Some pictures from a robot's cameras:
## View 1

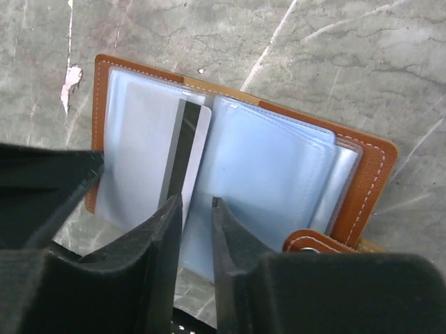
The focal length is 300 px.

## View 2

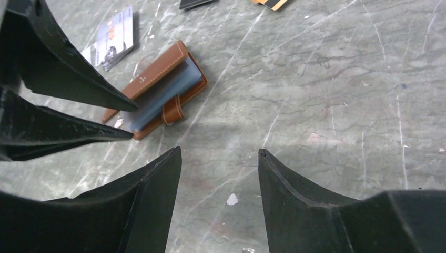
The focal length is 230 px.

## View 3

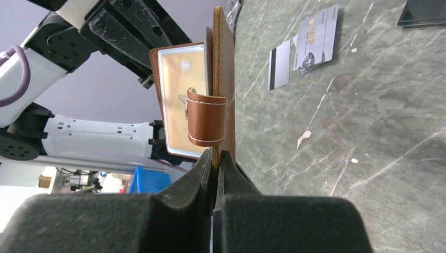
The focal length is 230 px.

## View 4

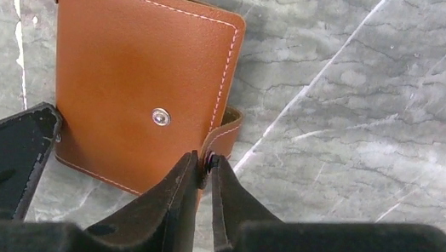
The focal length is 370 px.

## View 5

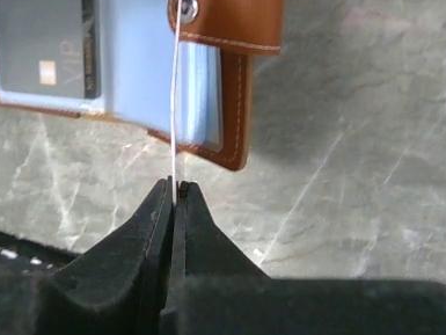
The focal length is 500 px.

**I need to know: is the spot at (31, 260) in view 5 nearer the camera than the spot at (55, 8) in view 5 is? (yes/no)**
No

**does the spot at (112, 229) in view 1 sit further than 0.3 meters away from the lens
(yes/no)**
No

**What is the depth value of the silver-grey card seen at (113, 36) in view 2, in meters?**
Around 0.333 meters

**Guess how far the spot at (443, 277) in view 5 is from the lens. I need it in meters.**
Around 0.207 meters

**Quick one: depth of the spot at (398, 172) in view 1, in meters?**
Around 0.131 meters

